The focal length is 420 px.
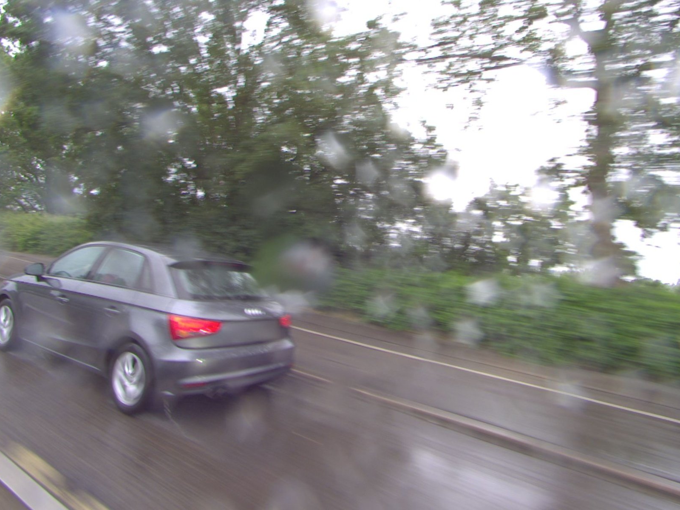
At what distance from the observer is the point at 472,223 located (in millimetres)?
13726

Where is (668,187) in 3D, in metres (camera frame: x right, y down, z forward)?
(5.43, -1.08, 6.66)

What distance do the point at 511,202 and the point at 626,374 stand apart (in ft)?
28.1

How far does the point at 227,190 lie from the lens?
12196 mm

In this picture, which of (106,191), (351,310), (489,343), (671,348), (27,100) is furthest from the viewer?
(106,191)

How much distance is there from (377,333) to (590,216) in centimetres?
480

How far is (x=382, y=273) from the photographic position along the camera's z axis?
406 inches

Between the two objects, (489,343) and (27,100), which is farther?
(27,100)

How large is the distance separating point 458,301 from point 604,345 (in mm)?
2727

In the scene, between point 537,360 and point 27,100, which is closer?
point 537,360

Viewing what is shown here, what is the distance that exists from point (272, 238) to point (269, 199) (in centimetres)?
127

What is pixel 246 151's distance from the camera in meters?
12.4

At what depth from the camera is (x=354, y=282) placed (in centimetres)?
1036

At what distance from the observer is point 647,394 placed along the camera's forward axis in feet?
19.7

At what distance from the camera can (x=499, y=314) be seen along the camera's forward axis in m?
7.94

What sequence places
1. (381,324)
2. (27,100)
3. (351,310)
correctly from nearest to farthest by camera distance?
1. (381,324)
2. (351,310)
3. (27,100)

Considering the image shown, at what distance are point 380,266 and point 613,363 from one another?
543 cm

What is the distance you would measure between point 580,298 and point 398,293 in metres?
3.71

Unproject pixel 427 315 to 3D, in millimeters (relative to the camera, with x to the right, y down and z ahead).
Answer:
(1875, 1244, 8868)

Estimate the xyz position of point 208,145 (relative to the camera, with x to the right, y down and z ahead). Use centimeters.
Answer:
(-410, -330, 1352)

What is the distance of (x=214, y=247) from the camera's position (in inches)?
503

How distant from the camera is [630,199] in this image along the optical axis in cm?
726

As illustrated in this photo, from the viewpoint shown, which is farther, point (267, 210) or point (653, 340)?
point (267, 210)
